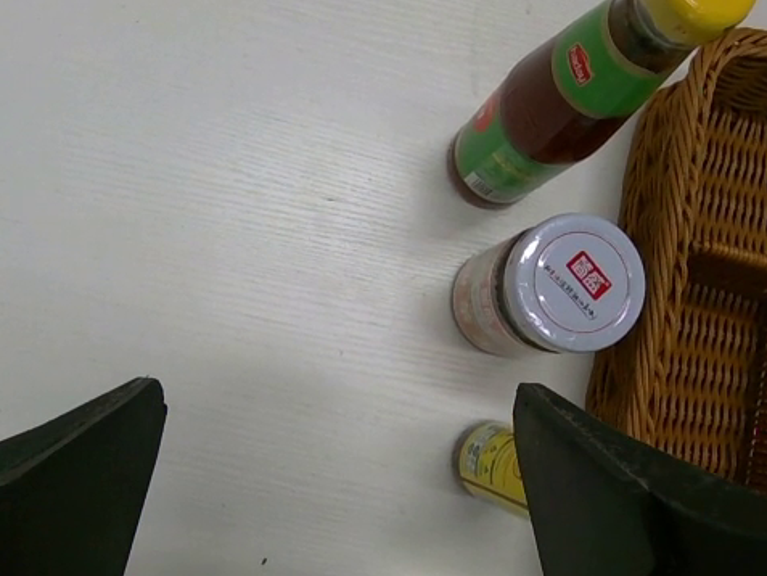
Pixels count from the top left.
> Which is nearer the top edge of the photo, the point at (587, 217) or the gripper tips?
the point at (587, 217)
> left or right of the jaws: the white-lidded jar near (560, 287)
right
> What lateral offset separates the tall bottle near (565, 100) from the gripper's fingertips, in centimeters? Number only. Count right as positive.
+8.5
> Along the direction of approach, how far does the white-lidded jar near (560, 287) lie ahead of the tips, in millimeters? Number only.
103
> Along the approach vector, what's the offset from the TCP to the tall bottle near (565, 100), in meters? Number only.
0.142
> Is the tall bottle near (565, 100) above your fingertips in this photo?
yes
